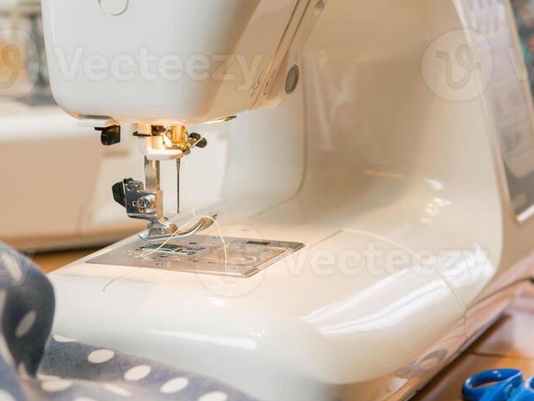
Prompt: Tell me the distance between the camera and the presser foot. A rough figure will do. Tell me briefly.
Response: 974 millimeters, roughly.

